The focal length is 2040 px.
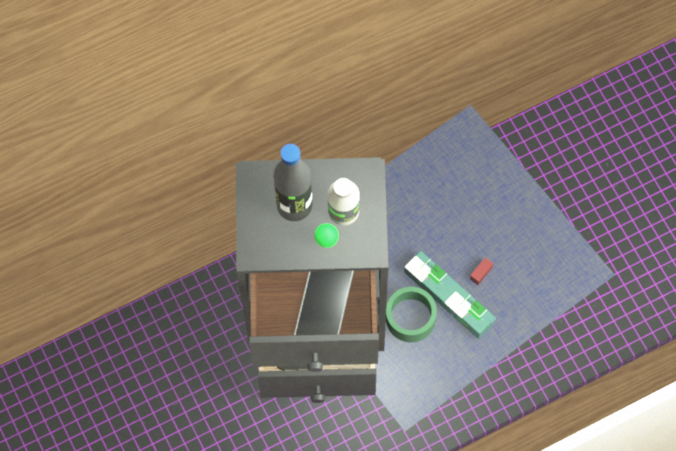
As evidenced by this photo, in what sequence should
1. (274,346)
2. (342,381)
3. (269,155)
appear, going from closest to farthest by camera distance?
1. (274,346)
2. (342,381)
3. (269,155)

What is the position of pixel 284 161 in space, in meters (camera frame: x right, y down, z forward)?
(-0.085, -0.101, 3.201)

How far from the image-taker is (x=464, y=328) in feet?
12.62

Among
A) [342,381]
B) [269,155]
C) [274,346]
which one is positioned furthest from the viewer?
[269,155]

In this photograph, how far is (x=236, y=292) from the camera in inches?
152.61

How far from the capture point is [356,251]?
3386 mm

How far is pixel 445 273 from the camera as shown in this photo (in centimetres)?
384.7

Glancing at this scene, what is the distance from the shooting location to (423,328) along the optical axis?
3.80 m

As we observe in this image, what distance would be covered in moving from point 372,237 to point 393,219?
1.745 ft

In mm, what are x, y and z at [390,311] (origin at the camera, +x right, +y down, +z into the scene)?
(98, 160, 3810)

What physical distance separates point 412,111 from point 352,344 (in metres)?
1.42

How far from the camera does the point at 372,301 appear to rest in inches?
133.88

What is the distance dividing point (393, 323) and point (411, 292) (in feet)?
0.23

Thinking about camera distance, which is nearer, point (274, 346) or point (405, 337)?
point (274, 346)

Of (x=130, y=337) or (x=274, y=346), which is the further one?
(x=130, y=337)

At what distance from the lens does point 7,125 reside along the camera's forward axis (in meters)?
4.70

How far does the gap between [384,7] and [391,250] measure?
3.455 feet

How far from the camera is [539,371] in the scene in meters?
3.82

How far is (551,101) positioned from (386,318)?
564 mm

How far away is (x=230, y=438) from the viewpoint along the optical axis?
377.9 cm

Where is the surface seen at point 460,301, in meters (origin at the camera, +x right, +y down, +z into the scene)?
(0.231, 0.142, 3.828)

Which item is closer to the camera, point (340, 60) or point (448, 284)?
point (448, 284)

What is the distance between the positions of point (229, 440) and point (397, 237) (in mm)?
509
